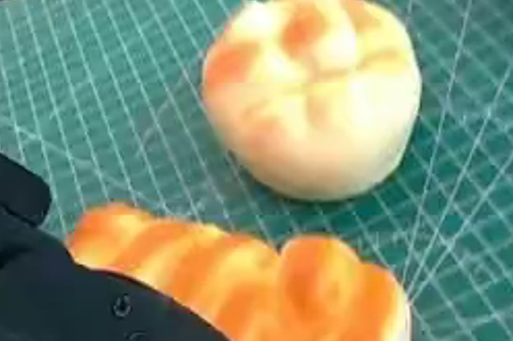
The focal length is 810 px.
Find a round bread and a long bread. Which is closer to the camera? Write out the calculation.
Round bread: pixel (313, 89), depth ≈ 25.5 cm
Long bread: pixel (259, 335), depth ≈ 19.8 cm
Depths: 19.8 < 25.5
Closer: long bread
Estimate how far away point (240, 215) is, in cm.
27.7
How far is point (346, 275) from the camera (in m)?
0.203
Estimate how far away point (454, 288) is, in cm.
23.6
